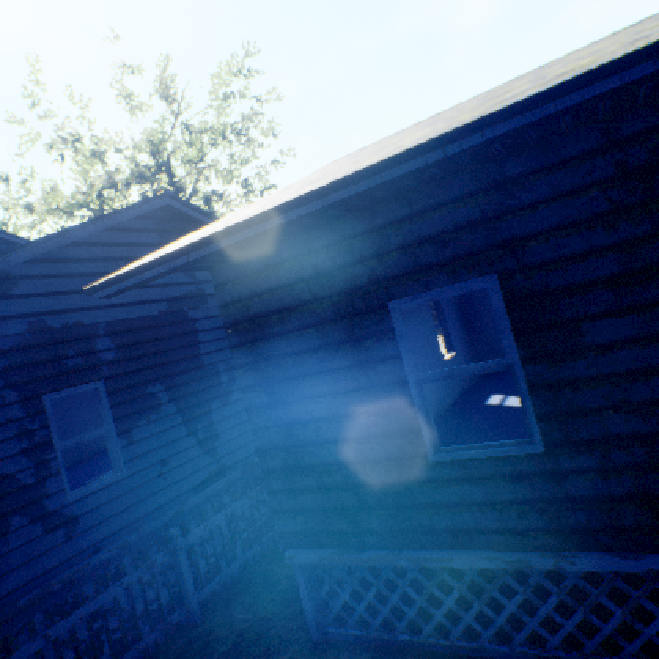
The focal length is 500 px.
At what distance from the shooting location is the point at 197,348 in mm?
10073

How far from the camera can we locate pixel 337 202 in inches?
147

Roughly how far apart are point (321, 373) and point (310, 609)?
2.82m

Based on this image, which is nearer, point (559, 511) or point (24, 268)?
point (559, 511)

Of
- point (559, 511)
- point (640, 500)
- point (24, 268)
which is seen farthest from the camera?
point (24, 268)

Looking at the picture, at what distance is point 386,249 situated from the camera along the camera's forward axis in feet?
16.0

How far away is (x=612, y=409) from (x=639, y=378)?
1.05 ft

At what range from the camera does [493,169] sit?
432 centimetres

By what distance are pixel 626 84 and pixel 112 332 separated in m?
7.87

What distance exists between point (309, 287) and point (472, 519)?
2.77 meters

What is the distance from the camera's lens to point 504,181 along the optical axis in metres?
4.30

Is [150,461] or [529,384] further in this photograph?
[150,461]

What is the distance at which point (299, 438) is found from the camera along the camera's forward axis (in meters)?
5.64

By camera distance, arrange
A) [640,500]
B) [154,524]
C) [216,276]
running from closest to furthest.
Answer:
[640,500], [216,276], [154,524]

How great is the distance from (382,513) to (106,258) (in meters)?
6.41

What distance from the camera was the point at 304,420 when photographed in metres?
5.58

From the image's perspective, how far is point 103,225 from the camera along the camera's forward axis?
8093mm

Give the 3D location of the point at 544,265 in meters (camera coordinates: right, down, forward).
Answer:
(1.77, -0.54, 4.24)

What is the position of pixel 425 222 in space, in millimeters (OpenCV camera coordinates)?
(871, -989, 4655)

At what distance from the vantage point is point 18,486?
664cm

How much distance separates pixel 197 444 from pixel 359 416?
5.30m

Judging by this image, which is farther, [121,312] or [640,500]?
[121,312]

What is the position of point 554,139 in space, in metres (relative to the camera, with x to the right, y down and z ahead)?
(1.79, -1.53, 4.09)
